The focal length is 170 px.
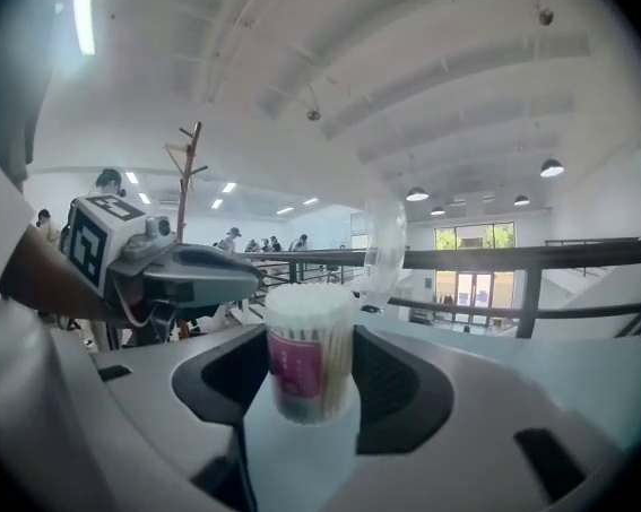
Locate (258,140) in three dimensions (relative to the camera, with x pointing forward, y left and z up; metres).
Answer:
(2.774, 1.199, 2.229)

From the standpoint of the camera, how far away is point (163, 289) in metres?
0.112

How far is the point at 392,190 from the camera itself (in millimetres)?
6100

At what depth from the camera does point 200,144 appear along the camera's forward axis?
2.132 meters

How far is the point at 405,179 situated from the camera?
5264mm

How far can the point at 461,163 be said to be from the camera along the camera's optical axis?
3.819 meters

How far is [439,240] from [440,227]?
0.505 meters

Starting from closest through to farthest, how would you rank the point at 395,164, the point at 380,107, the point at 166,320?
the point at 166,320
the point at 380,107
the point at 395,164

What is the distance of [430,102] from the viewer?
7.661 feet

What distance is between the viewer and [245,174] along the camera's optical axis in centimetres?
282.2

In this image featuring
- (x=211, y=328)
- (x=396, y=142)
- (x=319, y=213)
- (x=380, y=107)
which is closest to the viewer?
(x=211, y=328)

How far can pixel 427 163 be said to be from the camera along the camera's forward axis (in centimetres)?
424.9

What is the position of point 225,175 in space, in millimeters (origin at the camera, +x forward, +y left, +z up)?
(2580, 1679, 1406)

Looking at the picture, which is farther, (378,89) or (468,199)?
(468,199)

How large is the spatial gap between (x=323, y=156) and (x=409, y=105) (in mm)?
2285

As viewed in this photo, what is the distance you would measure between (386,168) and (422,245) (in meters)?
3.637

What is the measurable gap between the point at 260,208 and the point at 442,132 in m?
6.259

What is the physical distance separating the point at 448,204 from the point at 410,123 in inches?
146.20

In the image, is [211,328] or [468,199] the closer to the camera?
[211,328]

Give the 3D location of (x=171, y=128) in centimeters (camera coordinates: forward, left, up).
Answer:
(170.9, 235.1, 198.2)

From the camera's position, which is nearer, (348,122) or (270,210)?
(348,122)

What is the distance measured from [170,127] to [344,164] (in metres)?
4.075

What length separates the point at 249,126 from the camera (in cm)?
255.9
